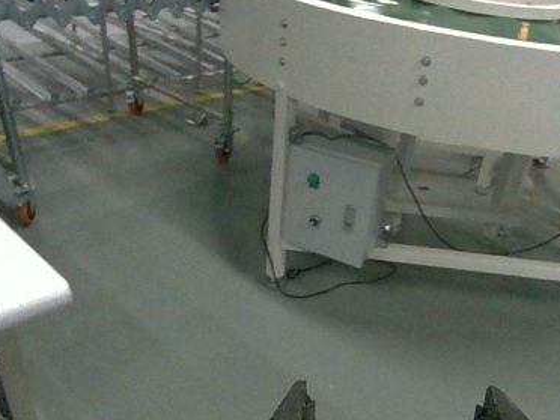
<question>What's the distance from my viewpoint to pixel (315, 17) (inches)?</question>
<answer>Around 57.4in.</answer>
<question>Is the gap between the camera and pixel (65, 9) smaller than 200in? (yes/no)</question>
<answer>yes</answer>
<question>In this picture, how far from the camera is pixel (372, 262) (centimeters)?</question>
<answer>About 207.4cm.</answer>
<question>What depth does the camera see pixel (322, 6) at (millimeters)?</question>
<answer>1440mm, roughly.</answer>
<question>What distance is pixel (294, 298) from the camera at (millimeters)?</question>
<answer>1864mm, roughly.</answer>
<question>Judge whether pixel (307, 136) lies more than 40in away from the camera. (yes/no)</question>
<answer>yes</answer>
